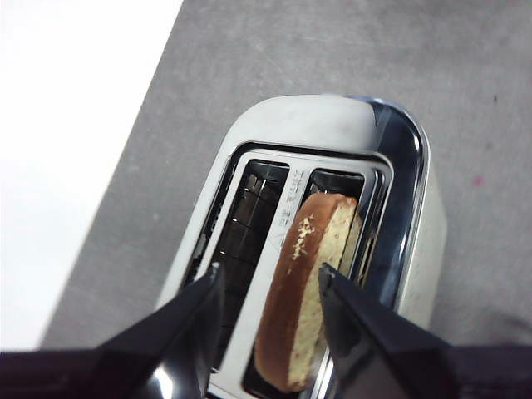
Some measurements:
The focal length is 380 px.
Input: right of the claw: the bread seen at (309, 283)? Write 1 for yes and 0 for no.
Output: 1
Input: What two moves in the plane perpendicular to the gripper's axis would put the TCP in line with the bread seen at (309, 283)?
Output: Shift 1.8 cm right and 2.7 cm down.
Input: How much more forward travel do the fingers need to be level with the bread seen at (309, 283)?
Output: Estimated 3.8 cm.
